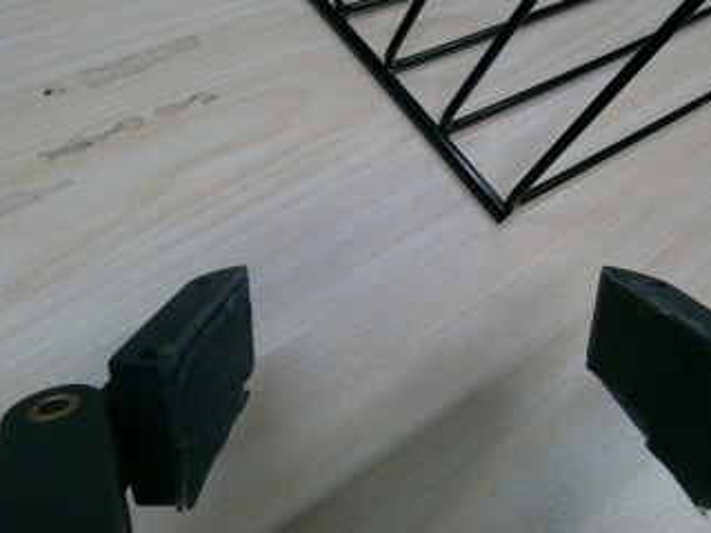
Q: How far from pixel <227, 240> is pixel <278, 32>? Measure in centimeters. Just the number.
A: 8.6
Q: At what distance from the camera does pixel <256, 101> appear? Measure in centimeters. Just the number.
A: 15.7
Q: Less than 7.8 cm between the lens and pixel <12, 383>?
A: nope
